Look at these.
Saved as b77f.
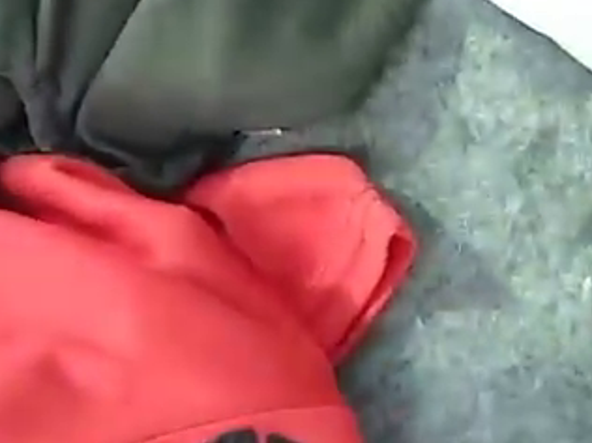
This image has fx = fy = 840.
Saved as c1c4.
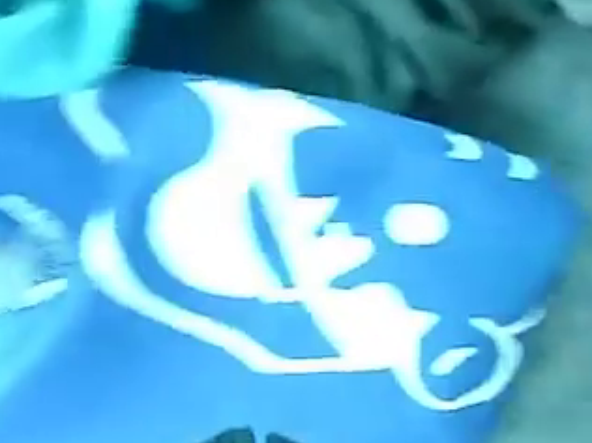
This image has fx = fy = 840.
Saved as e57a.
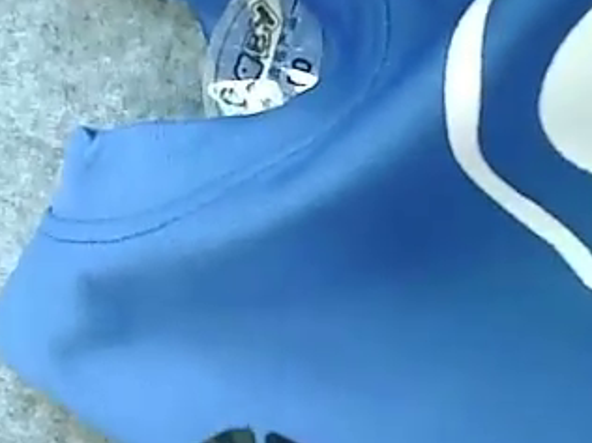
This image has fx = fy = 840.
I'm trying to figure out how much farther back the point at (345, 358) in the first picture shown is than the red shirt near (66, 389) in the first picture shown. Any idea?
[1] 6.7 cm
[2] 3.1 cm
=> 1
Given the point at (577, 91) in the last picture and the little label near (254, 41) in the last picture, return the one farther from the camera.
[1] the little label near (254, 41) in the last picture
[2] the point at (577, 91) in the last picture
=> 1
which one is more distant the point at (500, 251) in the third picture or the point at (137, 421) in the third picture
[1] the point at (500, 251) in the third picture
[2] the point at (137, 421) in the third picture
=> 2
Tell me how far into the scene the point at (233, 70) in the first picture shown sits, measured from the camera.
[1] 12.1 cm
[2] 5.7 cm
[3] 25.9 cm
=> 3
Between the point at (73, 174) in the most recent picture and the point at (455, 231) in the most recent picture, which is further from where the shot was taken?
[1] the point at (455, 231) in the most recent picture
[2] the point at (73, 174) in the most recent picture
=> 2
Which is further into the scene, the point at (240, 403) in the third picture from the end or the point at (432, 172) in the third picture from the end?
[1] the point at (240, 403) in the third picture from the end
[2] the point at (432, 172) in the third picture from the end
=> 2
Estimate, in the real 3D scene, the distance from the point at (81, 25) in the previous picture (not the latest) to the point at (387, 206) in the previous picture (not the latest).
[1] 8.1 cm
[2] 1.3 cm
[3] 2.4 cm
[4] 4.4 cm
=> 1
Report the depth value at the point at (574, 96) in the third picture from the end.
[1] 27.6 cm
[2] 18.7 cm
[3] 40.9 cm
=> 1
